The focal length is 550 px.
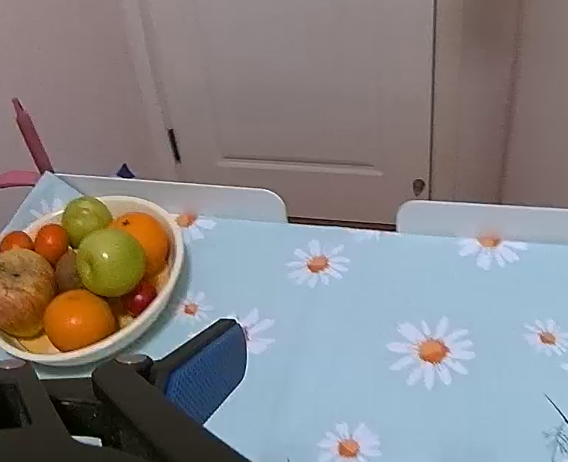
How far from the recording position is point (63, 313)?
1.345ft

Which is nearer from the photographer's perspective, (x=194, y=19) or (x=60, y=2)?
(x=60, y=2)

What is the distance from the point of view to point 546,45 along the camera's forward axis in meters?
0.751

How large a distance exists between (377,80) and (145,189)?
0.943 metres

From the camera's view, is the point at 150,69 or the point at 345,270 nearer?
the point at 345,270

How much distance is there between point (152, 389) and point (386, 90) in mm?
1359

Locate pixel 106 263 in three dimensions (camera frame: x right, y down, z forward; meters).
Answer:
(-0.137, 0.025, 0.411)

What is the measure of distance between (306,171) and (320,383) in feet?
4.099

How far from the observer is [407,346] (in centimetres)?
40.8

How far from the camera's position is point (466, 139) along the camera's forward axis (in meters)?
1.388

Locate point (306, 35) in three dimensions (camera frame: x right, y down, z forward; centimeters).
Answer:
(4.5, -48.3, 132.8)

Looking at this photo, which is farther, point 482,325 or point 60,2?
point 60,2

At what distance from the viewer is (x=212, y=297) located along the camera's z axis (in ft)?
1.567

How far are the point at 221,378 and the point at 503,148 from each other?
1.408 meters

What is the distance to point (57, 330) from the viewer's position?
1.336ft

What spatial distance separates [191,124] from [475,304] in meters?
1.314

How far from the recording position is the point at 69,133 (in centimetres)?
129.3

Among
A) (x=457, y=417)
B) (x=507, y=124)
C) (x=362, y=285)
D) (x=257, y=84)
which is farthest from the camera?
(x=257, y=84)

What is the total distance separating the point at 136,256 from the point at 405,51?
3.432 ft

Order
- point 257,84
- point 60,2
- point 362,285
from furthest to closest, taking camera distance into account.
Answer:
1. point 257,84
2. point 60,2
3. point 362,285

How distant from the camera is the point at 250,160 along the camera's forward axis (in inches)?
64.67

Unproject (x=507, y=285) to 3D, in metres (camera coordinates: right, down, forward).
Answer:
(0.183, 0.047, 0.434)

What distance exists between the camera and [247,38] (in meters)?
1.381
